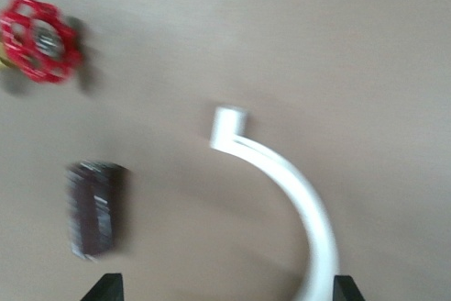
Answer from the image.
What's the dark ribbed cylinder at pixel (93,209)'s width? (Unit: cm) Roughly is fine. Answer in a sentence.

The real width of the dark ribbed cylinder at pixel (93,209) is roughly 4 cm.

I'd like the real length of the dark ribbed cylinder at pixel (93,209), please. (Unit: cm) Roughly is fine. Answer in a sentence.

The length of the dark ribbed cylinder at pixel (93,209) is about 7 cm.

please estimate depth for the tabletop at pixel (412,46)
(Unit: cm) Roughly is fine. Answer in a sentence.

Along the camera's viewing axis, the tabletop at pixel (412,46) is 22 cm out.

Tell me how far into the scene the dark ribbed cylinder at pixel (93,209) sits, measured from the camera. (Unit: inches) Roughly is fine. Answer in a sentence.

The dark ribbed cylinder at pixel (93,209) appears at a camera distance of 10 in.

